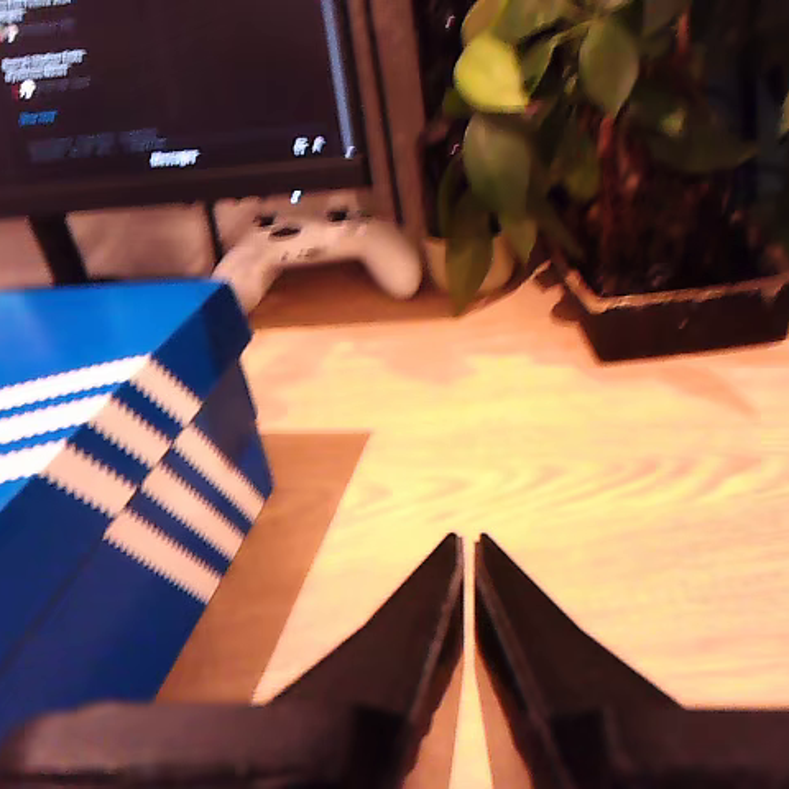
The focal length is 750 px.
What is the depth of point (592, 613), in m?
0.296
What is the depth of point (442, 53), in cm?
49.0
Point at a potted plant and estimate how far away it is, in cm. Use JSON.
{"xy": [607, 147], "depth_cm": 44.0}
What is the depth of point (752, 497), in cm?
34.3
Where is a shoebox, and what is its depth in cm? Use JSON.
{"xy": [96, 475], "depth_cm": 23.7}
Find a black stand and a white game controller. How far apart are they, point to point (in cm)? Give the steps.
Black stand: at (53, 234), depth ≈ 57.0 cm
White game controller: at (278, 245), depth ≈ 56.7 cm
Gap across the image ≈ 17.1 cm
Depth gap = 57.0 − 56.7 = 0.3 cm
Distance = √(gap across the image² + depth gap²) = √(17.1² + 0.3²) = 17.1 cm
